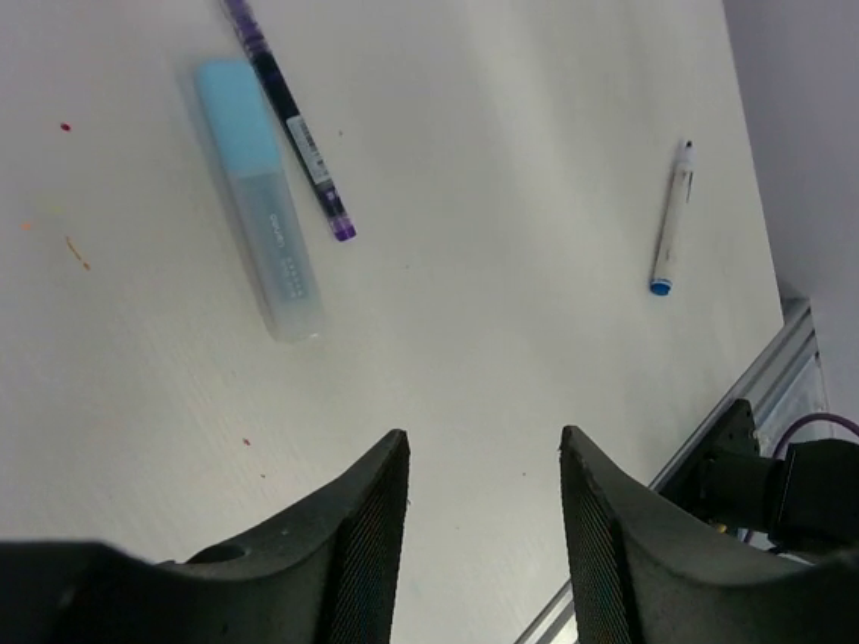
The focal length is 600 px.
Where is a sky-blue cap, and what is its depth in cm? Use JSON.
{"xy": [231, 94], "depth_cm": 24.2}
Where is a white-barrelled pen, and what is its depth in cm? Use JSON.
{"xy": [662, 281], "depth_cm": 46.9}
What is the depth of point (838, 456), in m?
0.428
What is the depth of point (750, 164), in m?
0.599
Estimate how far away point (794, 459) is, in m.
0.449
